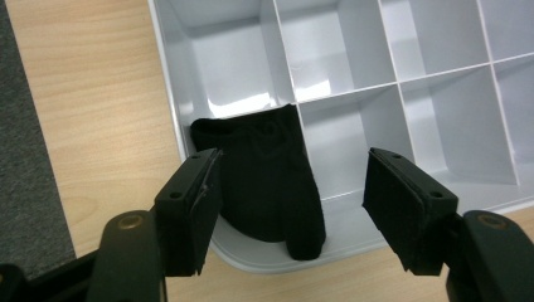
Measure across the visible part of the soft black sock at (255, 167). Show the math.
Real span ≈ 7.2 cm
Endpoints: (242, 115), (275, 242)
Span in the image = √((275 - 242)² + (242 - 115)²) = 131 px
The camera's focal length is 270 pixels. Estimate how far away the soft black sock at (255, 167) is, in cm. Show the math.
Distance = focal length × real span / span in the image = 270 × 7.2 / 131 = 14.8 cm
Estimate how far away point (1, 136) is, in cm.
71.4
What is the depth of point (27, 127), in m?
0.720
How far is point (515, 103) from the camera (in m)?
0.214
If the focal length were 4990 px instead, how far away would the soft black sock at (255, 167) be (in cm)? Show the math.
Distance = focal length × real span / span in the image = 4990 × 7.2 / 131 = 274.3 cm
